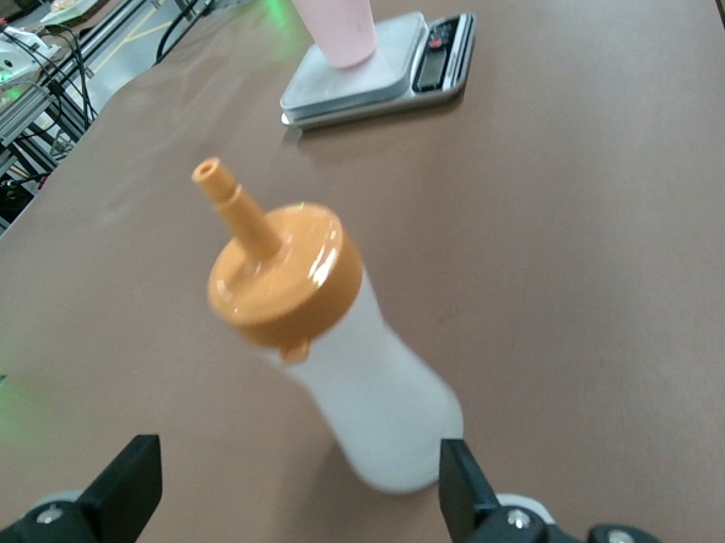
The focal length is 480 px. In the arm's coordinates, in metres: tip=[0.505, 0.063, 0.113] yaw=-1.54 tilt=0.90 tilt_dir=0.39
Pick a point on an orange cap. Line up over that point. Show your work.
Orange cap: pixel (285, 282)
Spot straight below the gripper: (405, 520)
Error right in the image ≈ 0.015 m, after correcting for the viewing angle (in raw pixels, the point is left of the landing spot)
Error up in the image ≈ 0.036 m
Image right, in the arm's axes = (cos(yaw), sin(yaw)) = (cos(-1.54), sin(-1.54)) = (0.031, -1.000)
Image up, in the arm's axes = (-sin(yaw), cos(yaw)) = (1.000, 0.031)
Move = error right * image right + error up * image up = 0.015 * (0.031, -1.000) + 0.036 * (1.000, 0.031) = (0.036, -0.014) m
Target = tip + move = (0.505, 0.063) + (0.036, -0.014) = (0.541, 0.049) m
Length of the move = sqrt(0.036^2 + (-0.014)^2) = 0.039 m
Lined up before moving (within 0.02 m)? 0.039 >= 0.02, so no
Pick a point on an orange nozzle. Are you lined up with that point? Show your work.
Orange nozzle: pixel (241, 212)
Spot straight below the gripper: (405, 520)
Error right in the image ≈ 0.009 m, after correcting for the viewing angle (in raw pixels, the point is left of the landing spot)
Error up in the image ≈ 0.052 m
Image right, in the arm's axes = (cos(yaw), sin(yaw)) = (cos(-1.54), sin(-1.54)) = (0.031, -1.000)
Image up, in the arm's axes = (-sin(yaw), cos(yaw)) = (1.000, 0.031)
Move = error right * image right + error up * image up = 0.009 * (0.031, -1.000) + 0.052 * (1.000, 0.031) = (0.052, -0.007) m
Target = tip + move = (0.505, 0.063) + (0.052, -0.007) = (0.557, 0.056) m
Length of the move = sqrt(0.052^2 + (-0.007)^2) = 0.052 m
Lined up (within 0.02 m)? 0.052 >= 0.02, so no
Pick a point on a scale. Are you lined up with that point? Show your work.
Scale: pixel (418, 65)
Spot straight below the gripper: (405, 520)
Error right in the image ≈ 0.068 m
Error up in the image ≈ 0.412 m
Image right, in the arm's axes = (cos(yaw), sin(yaw)) = (cos(-1.54), sin(-1.54)) = (0.031, -1.000)
Image up, in the arm's axes = (-sin(yaw), cos(yaw)) = (1.000, 0.031)
Move = error right * image right + error up * image up = 0.068 * (0.031, -1.000) + 0.412 * (1.000, 0.031) = (0.414, -0.055) m
Target = tip + move = (0.505, 0.063) + (0.414, -0.055) = (0.919, 0.008) m
Length of the move = sqrt(0.414^2 + (-0.055)^2) = 0.418 m
Lined up (within 0.02 m)? 0.418 >= 0.02, so no
